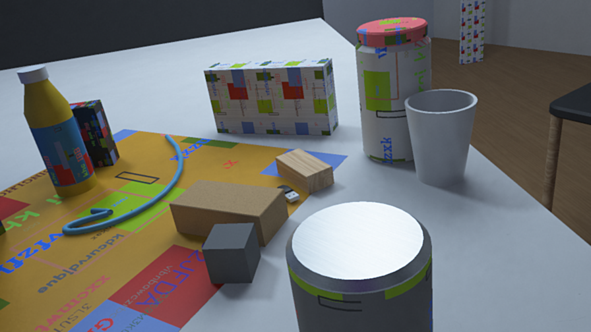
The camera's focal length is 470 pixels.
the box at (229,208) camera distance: 43.4 centimetres
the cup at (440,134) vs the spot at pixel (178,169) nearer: the cup at (440,134)
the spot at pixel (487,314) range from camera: 32.5 centimetres
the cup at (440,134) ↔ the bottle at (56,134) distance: 42.4 centimetres
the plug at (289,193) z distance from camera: 49.6 centimetres
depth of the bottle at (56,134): 54.4 centimetres
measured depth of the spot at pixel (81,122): 61.7 centimetres
